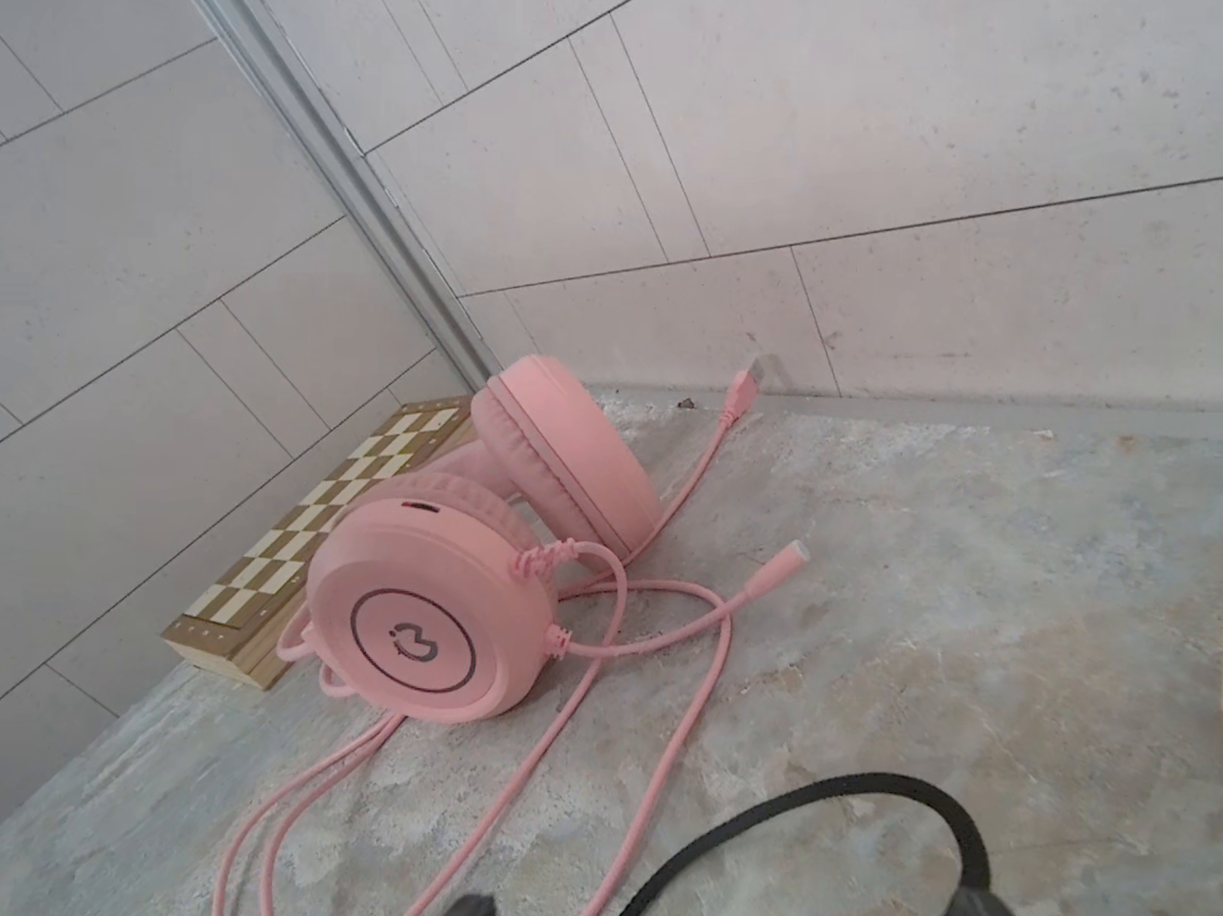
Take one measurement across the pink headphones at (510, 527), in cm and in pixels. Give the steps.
True size: about 15.6 cm
Endpoints: (342, 695), (613, 425)
Apparent size = sqrt((613 - 342)^2 + (695 - 425)^2) = 383 px
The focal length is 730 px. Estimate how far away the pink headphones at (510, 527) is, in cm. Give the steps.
Depth = focal length * true size / apparent size = 730 * 15.6 / 383 = 29.7 cm
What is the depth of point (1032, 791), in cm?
20.0
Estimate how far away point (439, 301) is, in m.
0.651
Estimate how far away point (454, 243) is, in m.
0.596
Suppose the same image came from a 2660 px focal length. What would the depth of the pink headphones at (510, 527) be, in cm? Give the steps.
Depth = focal length * true size / apparent size = 2660 * 15.6 / 383 = 108.3 cm
